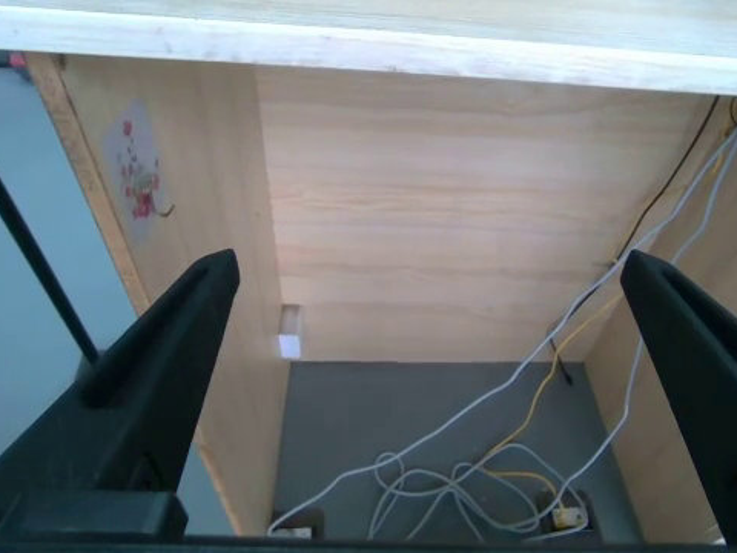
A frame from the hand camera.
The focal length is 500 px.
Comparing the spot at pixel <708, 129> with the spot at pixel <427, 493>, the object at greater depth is the spot at pixel <427, 493>.
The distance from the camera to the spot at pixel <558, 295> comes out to 105.2 centimetres.
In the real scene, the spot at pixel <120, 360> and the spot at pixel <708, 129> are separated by 91.1 centimetres, point to point.
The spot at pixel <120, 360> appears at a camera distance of 9.4 centimetres.
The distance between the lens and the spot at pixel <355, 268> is 97.7 centimetres.
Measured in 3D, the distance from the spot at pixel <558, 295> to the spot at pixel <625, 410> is 27.5 centimetres.
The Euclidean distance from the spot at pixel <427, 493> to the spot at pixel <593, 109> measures 76.6 centimetres.
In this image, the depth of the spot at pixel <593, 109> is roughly 75.7 centimetres.
